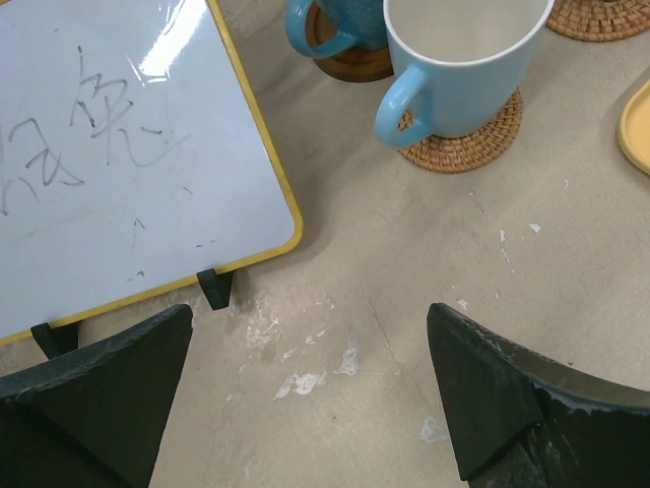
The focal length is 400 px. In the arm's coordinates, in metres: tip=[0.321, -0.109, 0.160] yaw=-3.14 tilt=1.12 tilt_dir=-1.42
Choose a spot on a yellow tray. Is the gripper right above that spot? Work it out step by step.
Yellow tray: at (633, 131)
Spot straight below the gripper: (373, 333)
Gap right in the image ≈ 0.181 m
Gap up in the image ≈ 0.130 m
Image right, in the arm's axes = (cos(yaw), sin(yaw)) = (cos(-3.14), sin(-3.14)) = (-1.000, -0.002)
Image up, in the arm's axes = (-sin(yaw), cos(yaw)) = (0.002, -1.000)
Move = gap right · image right + gap up · image up = 0.181 · (-1.000, -0.002) + 0.130 · (0.002, -1.000) = (-0.181, -0.130) m
Goal = tip + move = (0.321, -0.109) + (-0.181, -0.130) = (0.140, -0.239) m
Distance to move = √((-0.181)² + (-0.130)²) = 0.223 m
Lined up (within 0.02 m)? 0.223 ≥ 0.02, so no
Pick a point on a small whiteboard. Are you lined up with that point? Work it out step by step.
Small whiteboard: at (143, 180)
Spot straight below the gripper: (373, 333)
Gap right in the image ≈ -0.144 m
Gap up in the image ≈ 0.102 m
Image right, in the arm's axes = (cos(yaw), sin(yaw)) = (cos(-3.14), sin(-3.14)) = (-1.000, -0.002)
Image up, in the arm's axes = (-sin(yaw), cos(yaw)) = (0.002, -1.000)
Move = gap right · image right + gap up · image up = -0.144 · (-1.000, -0.002) + 0.102 · (0.002, -1.000) = (0.144, -0.102) m
Goal = tip + move = (0.321, -0.109) + (0.144, -0.102) = (0.465, -0.211) m
Distance to move = √(0.144² + (-0.102)²) = 0.176 m
Lined up (within 0.02 m)? 0.176 ≥ 0.02, so no
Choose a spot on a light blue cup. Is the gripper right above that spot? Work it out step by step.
Light blue cup: at (461, 53)
Spot straight below the gripper: (373, 333)
Gap right in the image ≈ 0.075 m
Gap up in the image ≈ 0.191 m
Image right, in the arm's axes = (cos(yaw), sin(yaw)) = (cos(-3.14), sin(-3.14)) = (-1.000, -0.002)
Image up, in the arm's axes = (-sin(yaw), cos(yaw)) = (0.002, -1.000)
Move = gap right · image right + gap up · image up = 0.075 · (-1.000, -0.002) + 0.191 · (0.002, -1.000) = (-0.075, -0.191) m
Goal = tip + move = (0.321, -0.109) + (-0.075, -0.191) = (0.246, -0.300) m
Distance to move = √((-0.075)² + (-0.191)²) = 0.205 m
Lined up (within 0.02 m)? 0.205 ≥ 0.02, so no
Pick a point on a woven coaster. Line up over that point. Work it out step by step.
Woven coaster: at (439, 155)
Spot straight below the gripper: (373, 333)
Gap right in the image ≈ 0.054 m
Gap up in the image ≈ 0.129 m
Image right, in the arm's axes = (cos(yaw), sin(yaw)) = (cos(-3.14), sin(-3.14)) = (-1.000, -0.002)
Image up, in the arm's axes = (-sin(yaw), cos(yaw)) = (0.002, -1.000)
Move = gap right · image right + gap up · image up = 0.054 · (-1.000, -0.002) + 0.129 · (0.002, -1.000) = (-0.054, -0.129) m
Goal = tip + move = (0.321, -0.109) + (-0.054, -0.129) = (0.267, -0.238) m
Distance to move = √((-0.054)² + (-0.129)²) = 0.140 m
Lined up already (within 0.02 m)? 0.140 ≥ 0.02, so no
